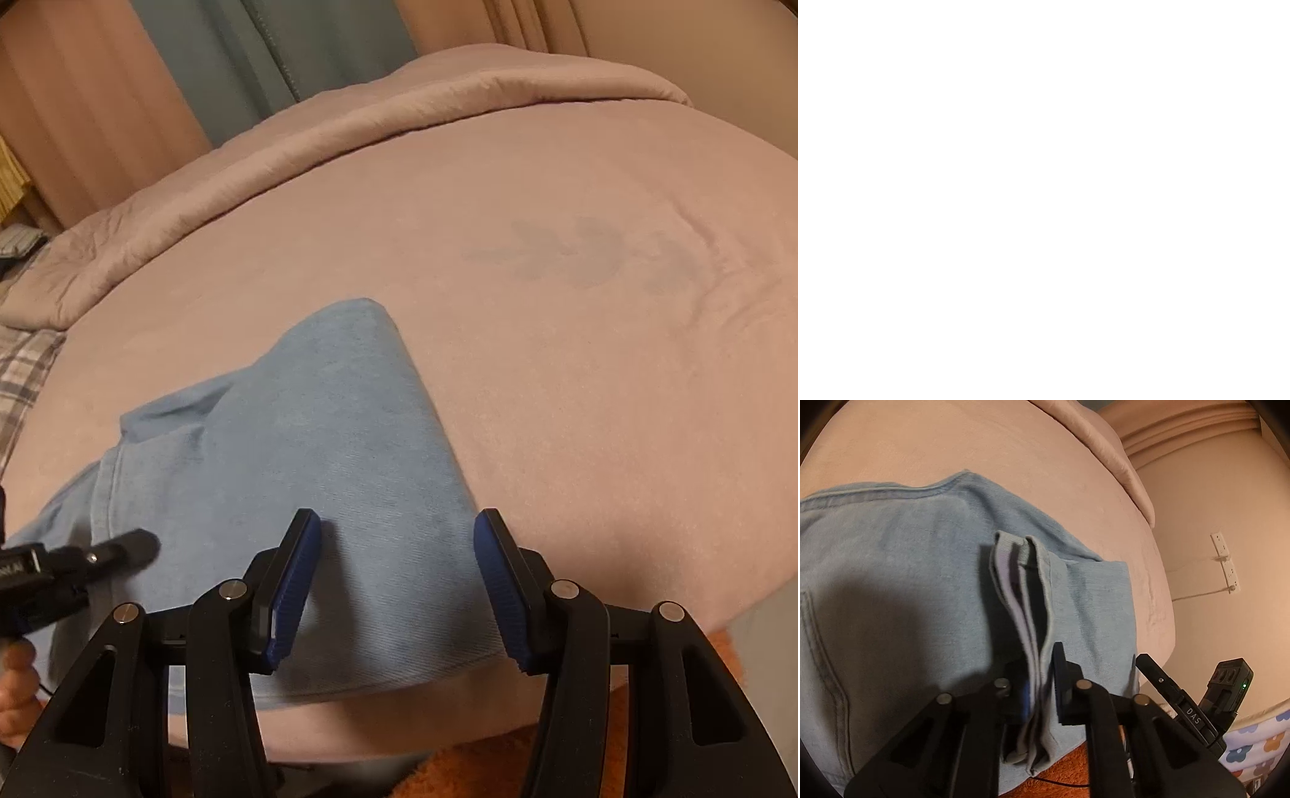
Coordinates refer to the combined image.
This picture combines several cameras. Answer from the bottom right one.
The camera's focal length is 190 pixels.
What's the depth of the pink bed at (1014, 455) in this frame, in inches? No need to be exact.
About 7 in from the camera.

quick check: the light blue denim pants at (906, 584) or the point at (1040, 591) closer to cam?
Should be the light blue denim pants at (906, 584).

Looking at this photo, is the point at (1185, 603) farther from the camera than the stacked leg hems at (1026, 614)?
yes

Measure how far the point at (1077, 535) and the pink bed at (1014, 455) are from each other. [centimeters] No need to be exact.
Somewhere around 13 cm.

